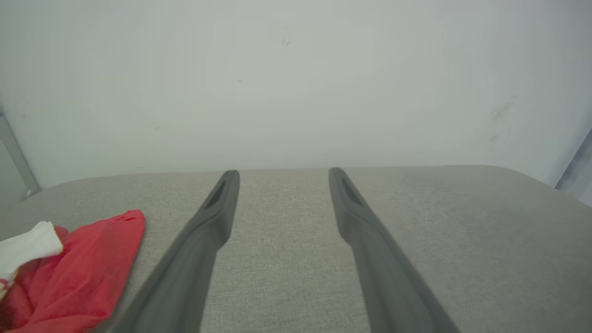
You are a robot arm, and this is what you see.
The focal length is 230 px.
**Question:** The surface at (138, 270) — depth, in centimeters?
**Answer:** 23.5cm

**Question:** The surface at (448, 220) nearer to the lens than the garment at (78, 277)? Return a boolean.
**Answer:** false

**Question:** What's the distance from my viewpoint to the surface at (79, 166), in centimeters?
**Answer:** 56.0cm

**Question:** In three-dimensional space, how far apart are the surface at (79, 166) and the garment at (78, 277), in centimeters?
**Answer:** 53.4cm

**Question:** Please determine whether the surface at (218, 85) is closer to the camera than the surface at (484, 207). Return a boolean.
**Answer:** false

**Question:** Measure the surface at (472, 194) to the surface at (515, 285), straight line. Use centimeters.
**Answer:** 21.3cm

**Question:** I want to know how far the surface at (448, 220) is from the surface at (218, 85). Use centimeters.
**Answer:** 53.2cm

